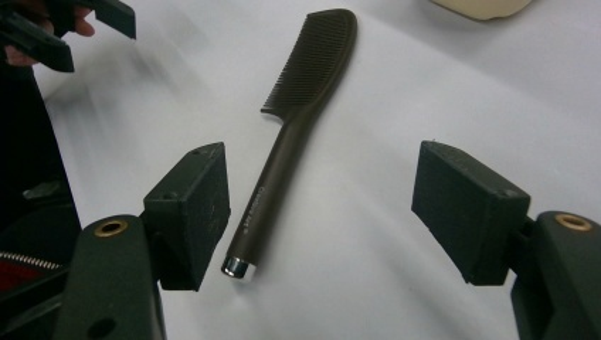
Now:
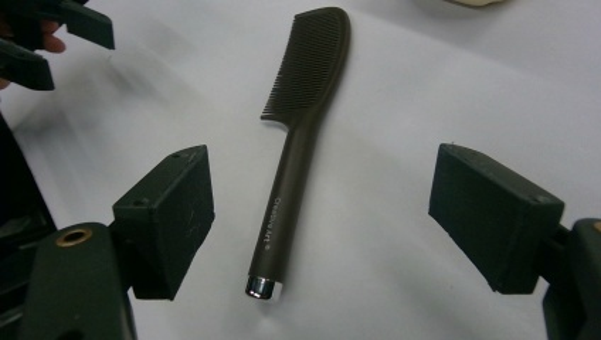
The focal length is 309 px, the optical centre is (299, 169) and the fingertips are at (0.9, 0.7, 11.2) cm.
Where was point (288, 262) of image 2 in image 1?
[265, 247]
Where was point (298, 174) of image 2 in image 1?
[284, 167]
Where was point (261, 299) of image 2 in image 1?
[235, 278]
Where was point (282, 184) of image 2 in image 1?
[269, 175]
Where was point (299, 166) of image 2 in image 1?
[287, 159]
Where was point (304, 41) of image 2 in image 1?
[311, 40]
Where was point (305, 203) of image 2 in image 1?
[289, 194]
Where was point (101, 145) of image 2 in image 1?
[117, 124]
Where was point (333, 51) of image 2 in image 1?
[337, 53]
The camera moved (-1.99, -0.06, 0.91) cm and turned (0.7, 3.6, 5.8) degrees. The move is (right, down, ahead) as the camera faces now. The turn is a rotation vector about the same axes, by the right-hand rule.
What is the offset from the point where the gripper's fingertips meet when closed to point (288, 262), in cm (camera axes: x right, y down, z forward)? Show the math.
Match in image 1: (265, 247)
Lens distortion: small
With the camera's turn undone = (265, 247) rotated by (-0.7, -3.6, -5.8) degrees = (253, 256)
Disparity in x = 253 − 288 = -35 px
Pixels from centre = 253 − 299 = -46 px
Depth = (focal length × move right − pixels from centre × move ahead) ÷ disparity = (309 × (-1.99) − (-46) × 0.91) ÷ (-35) = (-614.91 − (-41.86)) ÷ (-35) = -573.05 ÷ (-35) = 16.4 cm
Right of the camera = (x − centre x) × depth ÷ focal length = (288 − 299) × 16.4 ÷ 309 = -0.6 cm
Down from the camera = (y − centre y) × depth ÷ focal length = (262 − 169) × 16.4 ÷ 309 = 4.9 cm
Offset = (right, down, depth) − fingertips = (-0.6, 4.9, 16.4) − (0.9, 0.7, 11.2) = (-1.5, 4.2, 5.2) cm
Between the fingers? no
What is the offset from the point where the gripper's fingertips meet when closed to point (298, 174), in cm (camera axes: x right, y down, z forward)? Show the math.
Match in image 1: (284, 167)
Lens distortion: small
With the camera's turn undone = (284, 167) rotated by (-0.7, -3.6, -5.8) degrees = (265, 173)
Disparity in x = 265 − 298 = -33 px
Pixels from centre = 265 − 299 = -34 px
Depth = (focal length × move right − pixels from centre × move ahead) ÷ disparity = (309 × (-1.99) − (-34) × 0.91) ÷ (-33) = (-614.91 − (-30.94)) ÷ (-33) = -583.97 ÷ (-33) = 17.7 cm
Right of the camera = (x − centre x) × depth ÷ focal length = (298 − 299) × 17.7 ÷ 309 = -0.1 cm
Down from the camera = (y − centre y) × depth ÷ focal length = (174 − 169) × 17.7 ÷ 309 = 0.3 cm
Offset = (right, down, depth) − fingertips = (-0.1, 0.3, 17.7) − (0.9, 0.7, 11.2) = (-1.0, -0.4, 6.5) cm
Between the fingers? no
